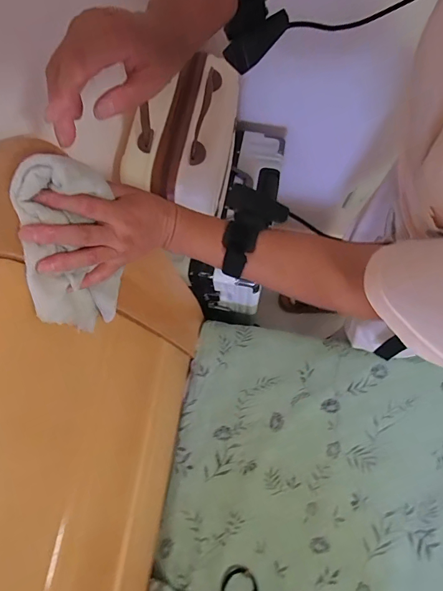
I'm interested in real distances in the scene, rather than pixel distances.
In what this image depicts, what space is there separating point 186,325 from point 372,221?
48.6cm

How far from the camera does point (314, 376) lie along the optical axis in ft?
2.816

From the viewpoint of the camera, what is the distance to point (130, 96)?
0.975 ft

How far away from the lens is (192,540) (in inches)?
30.82

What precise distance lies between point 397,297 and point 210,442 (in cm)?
63.1

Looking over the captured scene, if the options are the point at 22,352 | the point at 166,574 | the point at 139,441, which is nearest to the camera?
the point at 22,352

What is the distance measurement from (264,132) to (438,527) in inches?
37.61

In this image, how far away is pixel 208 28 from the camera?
341 mm

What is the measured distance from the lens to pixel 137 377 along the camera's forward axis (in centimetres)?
52.6

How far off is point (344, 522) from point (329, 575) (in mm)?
104

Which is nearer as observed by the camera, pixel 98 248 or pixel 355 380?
pixel 98 248

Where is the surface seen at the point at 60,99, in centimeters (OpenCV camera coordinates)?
(-11.3, -13.8, 26.6)

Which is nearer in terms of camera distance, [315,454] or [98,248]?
[98,248]

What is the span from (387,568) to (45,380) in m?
0.800

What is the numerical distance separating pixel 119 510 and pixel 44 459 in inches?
9.83

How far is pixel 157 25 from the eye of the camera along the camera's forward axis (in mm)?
303

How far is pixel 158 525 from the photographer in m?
0.762

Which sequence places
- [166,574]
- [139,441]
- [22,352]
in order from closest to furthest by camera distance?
1. [22,352]
2. [139,441]
3. [166,574]

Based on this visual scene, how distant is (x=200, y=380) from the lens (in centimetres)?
86.8

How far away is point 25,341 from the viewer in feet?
1.131

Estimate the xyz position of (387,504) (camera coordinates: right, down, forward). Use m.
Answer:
(0.355, 0.445, 0.794)

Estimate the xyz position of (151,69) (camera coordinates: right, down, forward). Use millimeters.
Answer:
(-56, -181, 304)

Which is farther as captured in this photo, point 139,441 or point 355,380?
point 355,380
